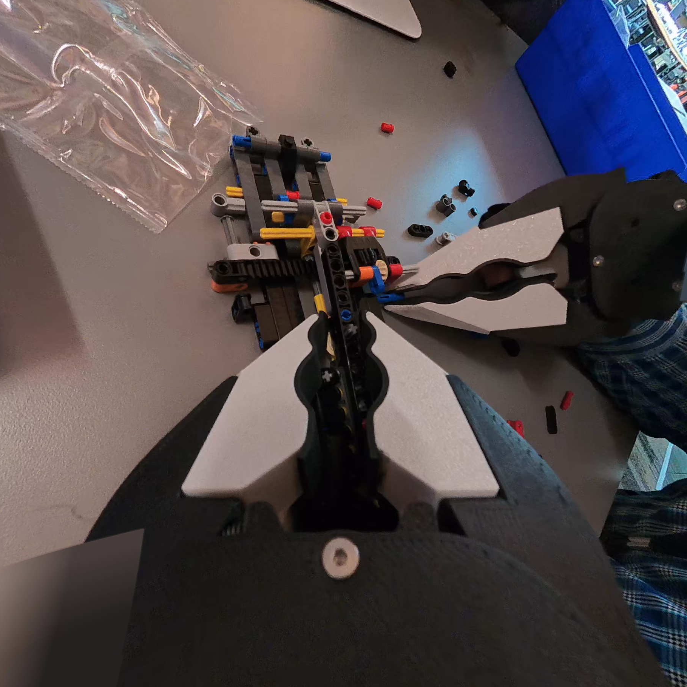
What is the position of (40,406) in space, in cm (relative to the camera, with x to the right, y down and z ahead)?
(-10.3, 2.1, 10.3)

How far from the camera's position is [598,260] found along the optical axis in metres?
0.162

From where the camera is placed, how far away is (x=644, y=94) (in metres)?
0.368

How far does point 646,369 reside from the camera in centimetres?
27.2

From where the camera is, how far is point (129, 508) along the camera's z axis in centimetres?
6.0

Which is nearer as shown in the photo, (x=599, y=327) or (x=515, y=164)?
(x=599, y=327)

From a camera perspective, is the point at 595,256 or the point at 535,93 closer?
the point at 595,256

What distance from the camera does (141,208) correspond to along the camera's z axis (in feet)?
0.449

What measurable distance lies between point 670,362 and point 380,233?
0.919 feet

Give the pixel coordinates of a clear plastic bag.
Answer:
[98,102]

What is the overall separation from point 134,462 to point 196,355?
4.6 cm

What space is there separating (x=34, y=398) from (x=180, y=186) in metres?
0.109

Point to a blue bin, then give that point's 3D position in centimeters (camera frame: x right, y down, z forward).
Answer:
(607,94), at (33.9, -32.0, 39.4)

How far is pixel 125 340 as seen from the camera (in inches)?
4.74

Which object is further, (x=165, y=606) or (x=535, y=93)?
(x=535, y=93)

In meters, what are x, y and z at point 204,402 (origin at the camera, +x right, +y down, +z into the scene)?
(-0.039, 0.016, 0.085)

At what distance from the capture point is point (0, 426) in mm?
97

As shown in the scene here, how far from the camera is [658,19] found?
362.4 centimetres

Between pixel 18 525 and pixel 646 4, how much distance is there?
6.569 meters
